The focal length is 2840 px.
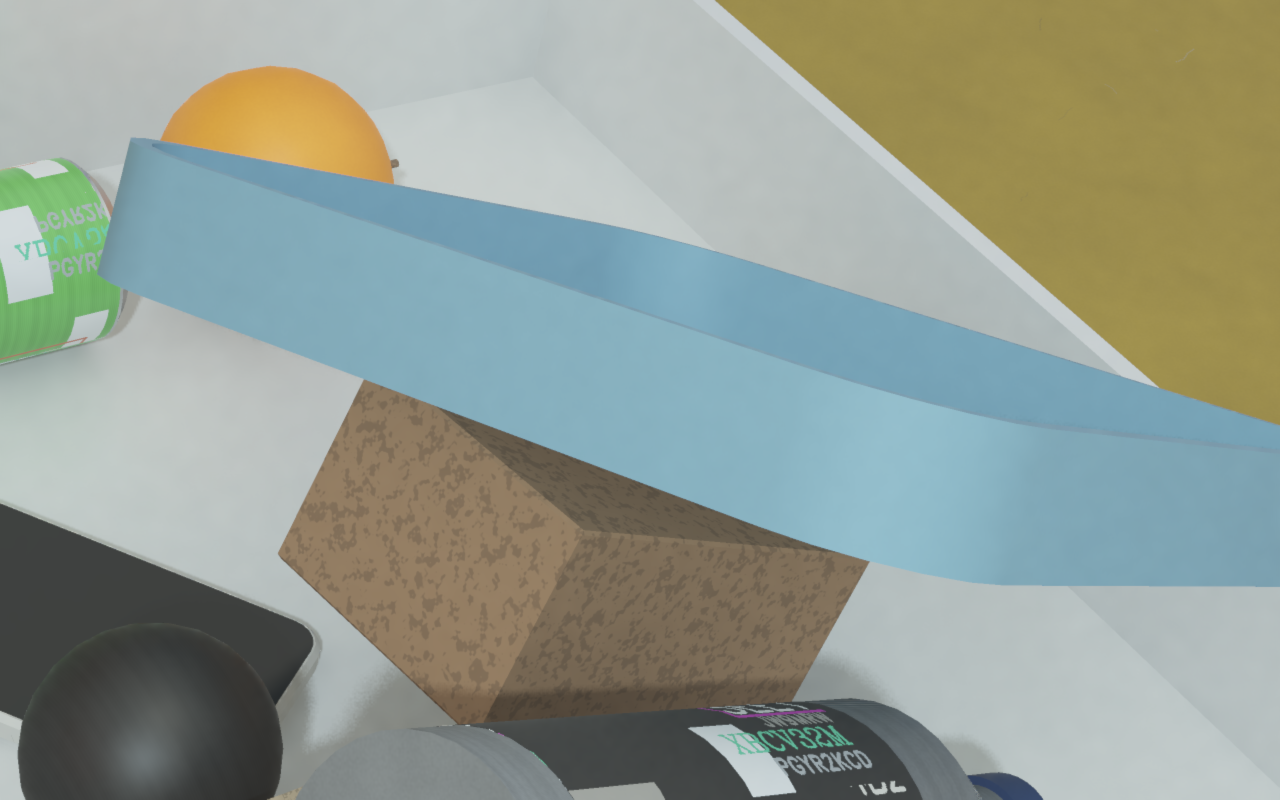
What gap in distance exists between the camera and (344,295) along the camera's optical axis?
591 mm

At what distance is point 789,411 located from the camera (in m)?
0.53

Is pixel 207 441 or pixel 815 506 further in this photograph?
pixel 207 441

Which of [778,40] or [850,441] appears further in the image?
[778,40]

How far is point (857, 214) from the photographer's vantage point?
868mm

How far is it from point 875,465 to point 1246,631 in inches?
11.45

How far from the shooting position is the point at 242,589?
757 mm

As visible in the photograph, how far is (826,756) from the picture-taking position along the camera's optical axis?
0.57 meters

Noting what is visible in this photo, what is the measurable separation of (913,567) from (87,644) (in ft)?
0.62

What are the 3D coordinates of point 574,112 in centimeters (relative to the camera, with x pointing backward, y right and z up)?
(-97.2, -2.2, 9.8)

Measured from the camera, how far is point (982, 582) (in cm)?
53.5

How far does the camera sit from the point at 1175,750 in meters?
0.79

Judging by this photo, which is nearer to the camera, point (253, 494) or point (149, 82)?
point (253, 494)

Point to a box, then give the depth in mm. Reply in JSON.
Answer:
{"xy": [551, 574], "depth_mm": 595}

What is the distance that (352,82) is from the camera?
934mm

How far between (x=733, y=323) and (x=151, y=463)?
17.1 cm

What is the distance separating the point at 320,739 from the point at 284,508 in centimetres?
8.7

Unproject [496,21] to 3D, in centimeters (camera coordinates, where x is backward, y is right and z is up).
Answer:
(-95.8, -4.8, 12.8)
